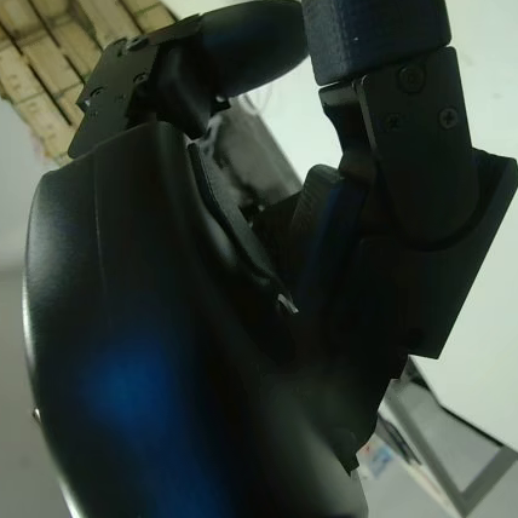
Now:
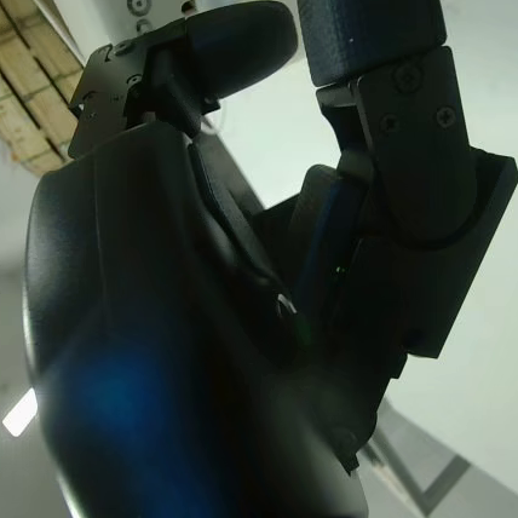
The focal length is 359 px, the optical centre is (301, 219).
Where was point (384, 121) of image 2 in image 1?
on the gripper
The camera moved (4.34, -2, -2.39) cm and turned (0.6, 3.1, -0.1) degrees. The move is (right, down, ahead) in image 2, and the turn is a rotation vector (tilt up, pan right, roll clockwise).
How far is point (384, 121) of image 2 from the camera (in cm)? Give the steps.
In image 1: it moves with the camera, so can't triangulate
Estimated depth ≈ 5.0 cm
